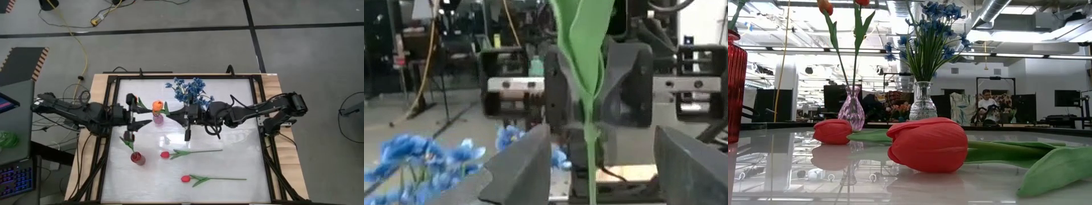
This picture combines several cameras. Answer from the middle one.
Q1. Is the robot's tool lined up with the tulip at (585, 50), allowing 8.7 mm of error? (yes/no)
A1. no

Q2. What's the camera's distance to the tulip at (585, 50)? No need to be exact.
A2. about 150 mm

